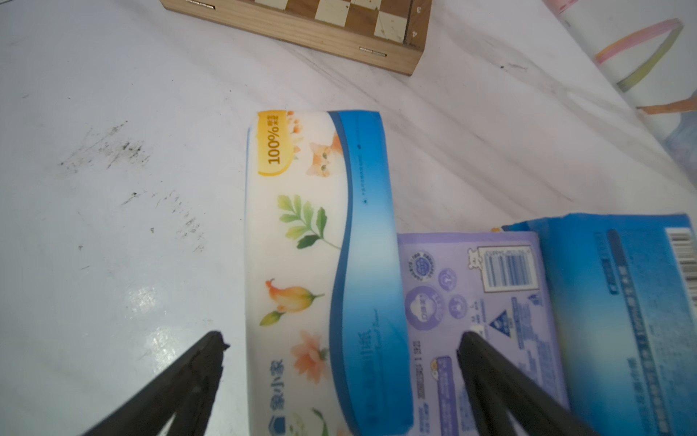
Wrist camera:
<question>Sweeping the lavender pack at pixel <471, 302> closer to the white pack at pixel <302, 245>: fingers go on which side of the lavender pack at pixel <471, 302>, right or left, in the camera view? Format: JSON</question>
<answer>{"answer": "right"}</answer>
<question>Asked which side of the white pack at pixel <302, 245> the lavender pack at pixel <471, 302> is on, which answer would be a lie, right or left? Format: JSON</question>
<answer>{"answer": "left"}</answer>
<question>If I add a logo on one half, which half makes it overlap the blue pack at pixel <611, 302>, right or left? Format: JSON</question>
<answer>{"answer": "right"}</answer>
